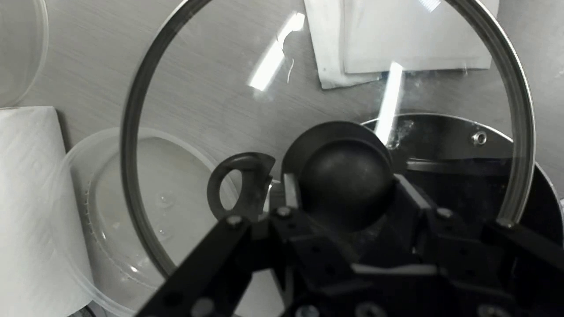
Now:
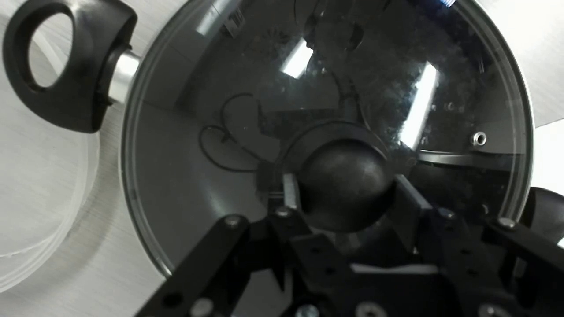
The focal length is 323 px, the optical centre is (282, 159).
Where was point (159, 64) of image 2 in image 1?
hidden
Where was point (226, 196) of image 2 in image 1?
hidden
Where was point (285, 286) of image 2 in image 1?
on the gripper
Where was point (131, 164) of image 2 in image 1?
hidden
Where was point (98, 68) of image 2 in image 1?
[258, 196]
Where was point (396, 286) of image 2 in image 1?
on the gripper
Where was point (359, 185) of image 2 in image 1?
moved
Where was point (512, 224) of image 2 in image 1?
on the gripper
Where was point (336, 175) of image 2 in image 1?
moved
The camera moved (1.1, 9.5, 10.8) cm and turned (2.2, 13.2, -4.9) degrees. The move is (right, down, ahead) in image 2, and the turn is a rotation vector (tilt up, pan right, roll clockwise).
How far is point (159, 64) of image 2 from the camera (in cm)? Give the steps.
Match in image 1: hidden, so can't triangulate
Depth ≈ 19.4 cm
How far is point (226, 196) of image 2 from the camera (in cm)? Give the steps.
Match in image 1: hidden, so can't triangulate
Depth ≈ 21.0 cm
